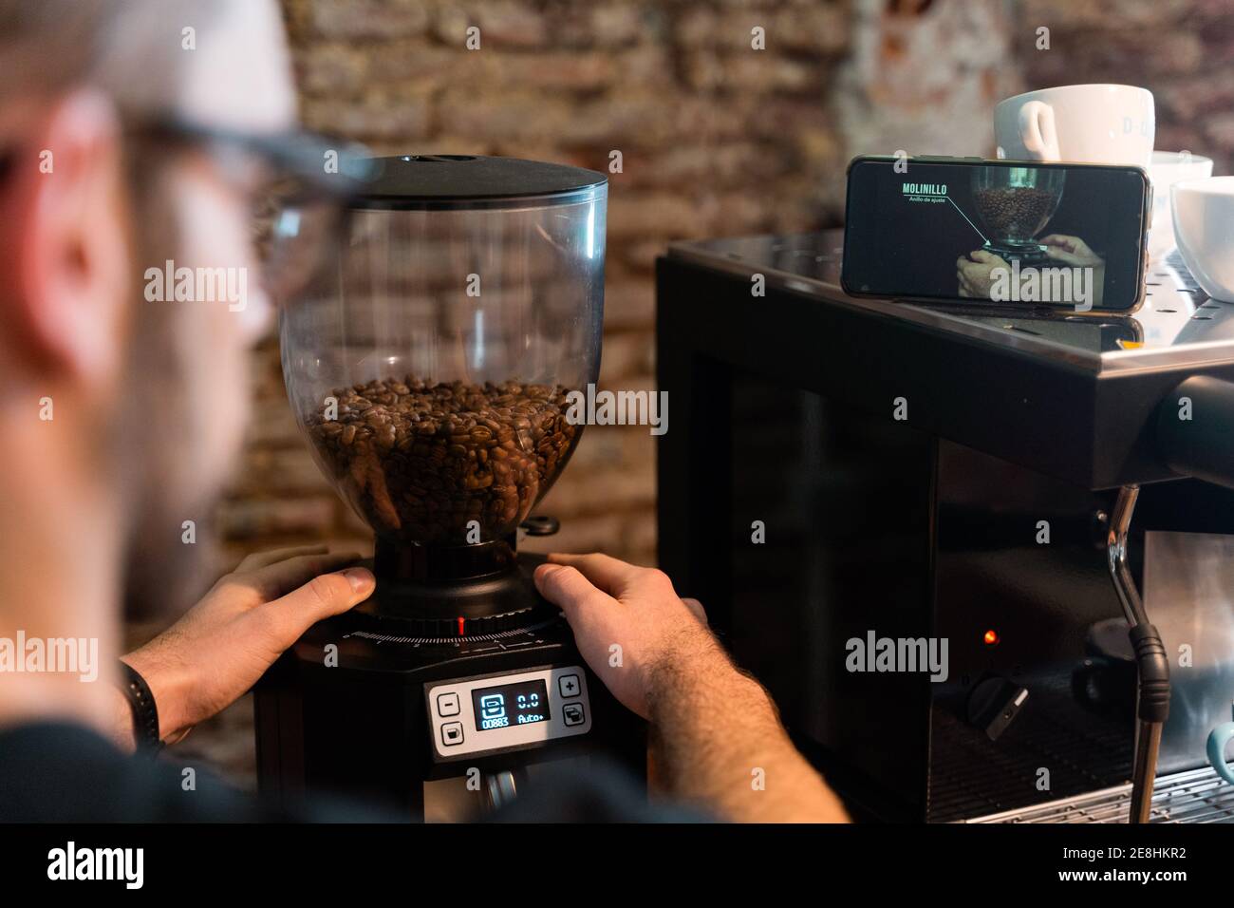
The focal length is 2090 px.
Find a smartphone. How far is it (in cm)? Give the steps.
Pixel: (996, 233)
Edge pixels: (846, 225), (1144, 239)
Apparent size = √((1144 − 846)² + (239 − 225)²) = 298 px
Actual size ≈ 16.1 cm
Distance from the camera = focal length × actual size / apparent size = 2090 × 16.1 / 298 = 112.9 cm
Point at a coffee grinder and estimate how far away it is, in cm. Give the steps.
Pixel: (443, 487)
Edge pixels: (428, 818), (463, 156)
Apparent size = √((463 − 428)² + (818 − 156)²) = 663 px
Actual size ≈ 37.3 cm
Distance from the camera = focal length × actual size / apparent size = 2090 × 37.3 / 663 = 117.6 cm
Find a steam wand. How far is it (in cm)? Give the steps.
Pixel: (1143, 661)
Edge pixels: (1123, 485), (1148, 820)
Apparent size = √((1148 − 1123)² + (820 − 485)²) = 336 px
Actual size ≈ 17.4 cm
Distance from the camera = focal length × actual size / apparent size = 2090 × 17.4 / 336 = 108.2 cm
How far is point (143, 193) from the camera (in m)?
0.89
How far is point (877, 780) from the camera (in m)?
1.20
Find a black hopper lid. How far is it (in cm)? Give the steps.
Pixel: (473, 181)
Edge pixels: (359, 192), (606, 181)
Apparent size = √((606 − 359)² + (192 − 181)²) = 247 px
Actual size ≈ 13.6 cm
Distance from the camera = focal length × actual size / apparent size = 2090 × 13.6 / 247 = 115.1 cm
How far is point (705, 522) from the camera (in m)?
1.37
